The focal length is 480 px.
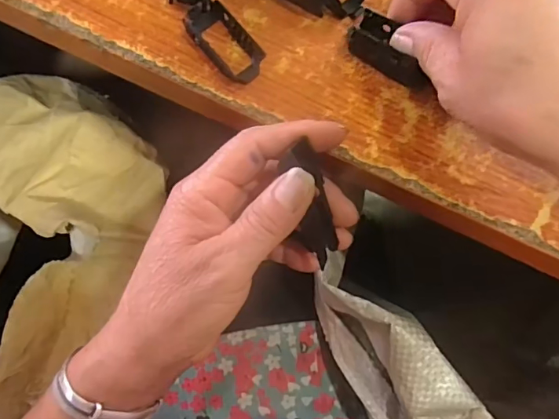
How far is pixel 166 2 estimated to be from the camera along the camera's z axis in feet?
0.869

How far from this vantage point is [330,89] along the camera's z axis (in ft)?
0.860

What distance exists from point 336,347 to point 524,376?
17.9 cm

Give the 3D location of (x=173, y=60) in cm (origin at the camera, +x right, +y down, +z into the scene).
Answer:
(-5.8, -8.1, 25.8)

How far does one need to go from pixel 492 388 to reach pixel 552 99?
313mm

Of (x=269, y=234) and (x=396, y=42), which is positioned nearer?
(x=269, y=234)

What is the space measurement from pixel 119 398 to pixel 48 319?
20.1 centimetres

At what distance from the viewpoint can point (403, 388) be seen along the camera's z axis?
312mm

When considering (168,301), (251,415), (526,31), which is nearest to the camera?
(526,31)

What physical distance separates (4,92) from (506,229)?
0.393 m

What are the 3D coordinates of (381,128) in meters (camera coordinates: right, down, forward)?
(0.054, -0.043, 0.260)

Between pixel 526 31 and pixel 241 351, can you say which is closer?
pixel 526 31

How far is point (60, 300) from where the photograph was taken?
399 mm

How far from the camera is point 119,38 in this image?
10.13 inches

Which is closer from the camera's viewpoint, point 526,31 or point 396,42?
point 526,31

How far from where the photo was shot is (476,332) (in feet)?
1.652

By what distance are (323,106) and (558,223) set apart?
136 millimetres

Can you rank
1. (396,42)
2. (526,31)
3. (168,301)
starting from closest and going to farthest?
(526,31) → (168,301) → (396,42)

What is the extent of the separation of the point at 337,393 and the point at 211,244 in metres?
0.235

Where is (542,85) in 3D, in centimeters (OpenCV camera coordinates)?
(9.5, -4.5, 18.2)

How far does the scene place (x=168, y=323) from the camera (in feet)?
0.697

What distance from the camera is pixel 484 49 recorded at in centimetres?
19.1

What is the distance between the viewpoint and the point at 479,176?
0.846ft
